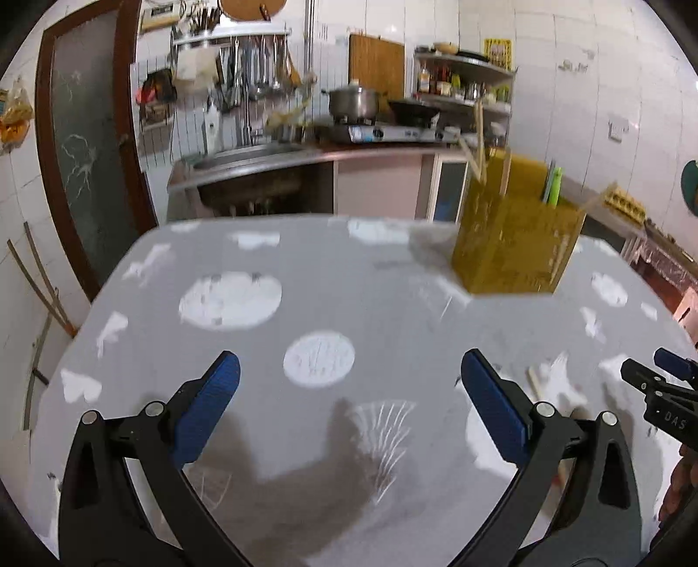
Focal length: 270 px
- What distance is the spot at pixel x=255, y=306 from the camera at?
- about 271 mm
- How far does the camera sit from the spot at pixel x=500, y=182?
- about 292 mm
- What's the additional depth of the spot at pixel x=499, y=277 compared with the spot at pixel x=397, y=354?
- about 57 mm
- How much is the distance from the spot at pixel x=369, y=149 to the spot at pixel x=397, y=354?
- about 993 mm
